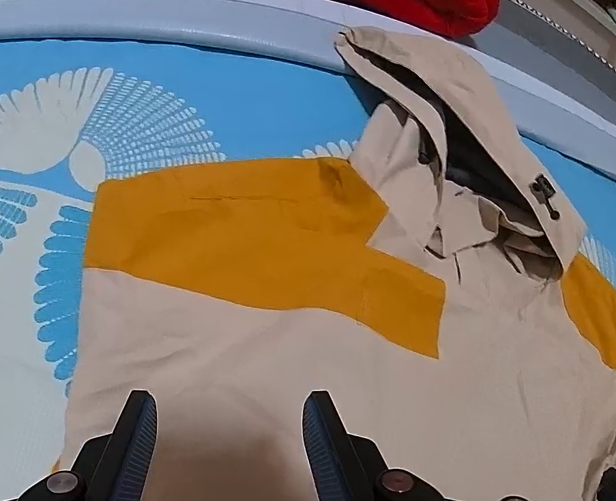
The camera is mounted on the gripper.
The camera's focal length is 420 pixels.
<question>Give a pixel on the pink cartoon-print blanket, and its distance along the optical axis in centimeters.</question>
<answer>no pink cartoon-print blanket in this image</answer>
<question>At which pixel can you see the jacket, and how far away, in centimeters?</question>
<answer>[301, 322], 26.1 cm</answer>
